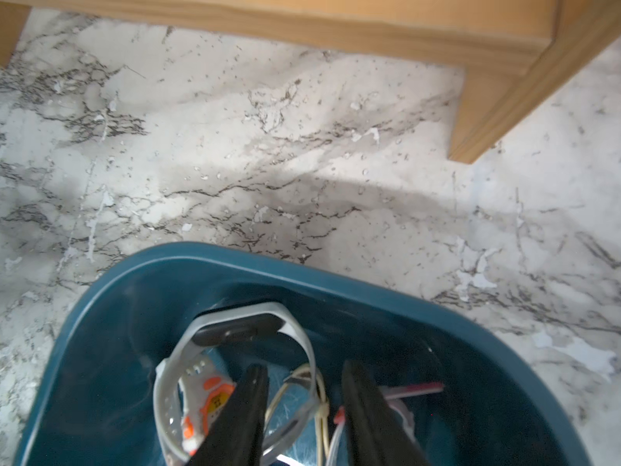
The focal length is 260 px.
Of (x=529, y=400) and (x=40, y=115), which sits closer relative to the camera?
(x=529, y=400)

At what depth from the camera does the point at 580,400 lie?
125 millimetres

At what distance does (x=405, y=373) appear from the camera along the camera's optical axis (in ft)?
0.415

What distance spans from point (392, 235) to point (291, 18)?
10.3 centimetres

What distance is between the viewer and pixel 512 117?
103 millimetres

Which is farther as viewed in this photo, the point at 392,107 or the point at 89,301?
the point at 392,107

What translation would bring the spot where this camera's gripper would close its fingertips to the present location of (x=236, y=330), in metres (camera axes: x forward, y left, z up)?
(0.027, 0.031, 0.007)

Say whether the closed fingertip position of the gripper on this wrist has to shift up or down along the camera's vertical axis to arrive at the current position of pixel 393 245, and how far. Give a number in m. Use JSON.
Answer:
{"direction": "up", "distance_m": 0.044}

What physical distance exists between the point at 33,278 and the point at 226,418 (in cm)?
19.2

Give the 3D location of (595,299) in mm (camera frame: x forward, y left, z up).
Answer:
(130, -133, -29)

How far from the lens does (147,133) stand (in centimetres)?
17.2

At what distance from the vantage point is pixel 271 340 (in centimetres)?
13.8

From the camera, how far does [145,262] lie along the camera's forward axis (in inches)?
3.37

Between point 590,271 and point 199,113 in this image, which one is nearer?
point 590,271

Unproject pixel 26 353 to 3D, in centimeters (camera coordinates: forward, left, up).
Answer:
(15.9, 18.4, -7.3)

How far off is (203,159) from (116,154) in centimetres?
6.6

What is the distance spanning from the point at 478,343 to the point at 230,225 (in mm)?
129

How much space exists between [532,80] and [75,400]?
7.59 inches

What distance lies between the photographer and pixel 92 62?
0.187 m

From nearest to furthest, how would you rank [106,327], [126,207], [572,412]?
1. [106,327]
2. [572,412]
3. [126,207]

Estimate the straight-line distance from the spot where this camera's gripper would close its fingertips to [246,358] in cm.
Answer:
5.4

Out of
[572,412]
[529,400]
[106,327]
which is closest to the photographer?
[529,400]

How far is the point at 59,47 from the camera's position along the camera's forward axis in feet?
0.632

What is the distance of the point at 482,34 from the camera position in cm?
7.8

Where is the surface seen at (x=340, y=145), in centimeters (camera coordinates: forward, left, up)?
(15.5, -1.7, 4.8)

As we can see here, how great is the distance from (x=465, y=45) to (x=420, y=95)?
0.254ft

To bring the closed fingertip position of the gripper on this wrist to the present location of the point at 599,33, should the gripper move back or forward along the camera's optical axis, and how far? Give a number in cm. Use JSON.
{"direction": "back", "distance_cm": 2.7}
